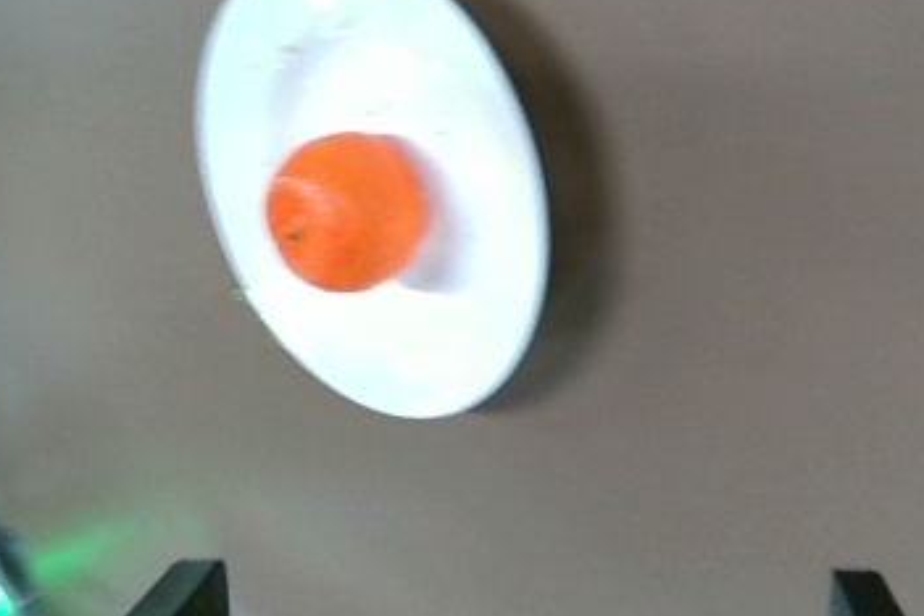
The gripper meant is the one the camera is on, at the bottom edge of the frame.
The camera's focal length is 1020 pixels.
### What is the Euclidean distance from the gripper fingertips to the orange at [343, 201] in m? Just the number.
0.312

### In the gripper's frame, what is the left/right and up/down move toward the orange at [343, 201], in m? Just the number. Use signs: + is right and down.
(-0.101, -0.034)

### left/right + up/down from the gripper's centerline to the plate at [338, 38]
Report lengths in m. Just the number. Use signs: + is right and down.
(-0.113, -0.109)

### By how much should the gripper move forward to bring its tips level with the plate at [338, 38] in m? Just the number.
0.340

